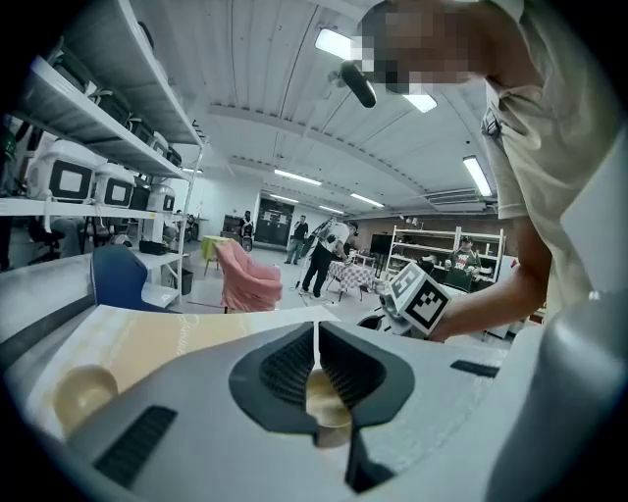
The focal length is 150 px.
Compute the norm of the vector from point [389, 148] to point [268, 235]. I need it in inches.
Estimated: 166.4 inches.
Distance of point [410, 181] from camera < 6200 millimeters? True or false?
true
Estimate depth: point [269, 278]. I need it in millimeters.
Depth: 1692 millimeters.
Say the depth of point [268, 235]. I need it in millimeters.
4944 millimeters from the camera.
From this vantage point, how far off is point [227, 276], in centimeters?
That's 119.7 centimeters.
